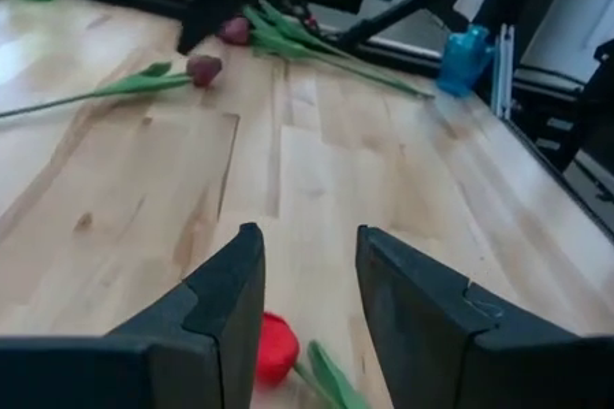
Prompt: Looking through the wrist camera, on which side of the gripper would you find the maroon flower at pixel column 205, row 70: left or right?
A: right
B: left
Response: B

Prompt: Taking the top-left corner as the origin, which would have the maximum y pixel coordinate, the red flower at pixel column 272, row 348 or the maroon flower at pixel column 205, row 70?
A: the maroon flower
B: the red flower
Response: B

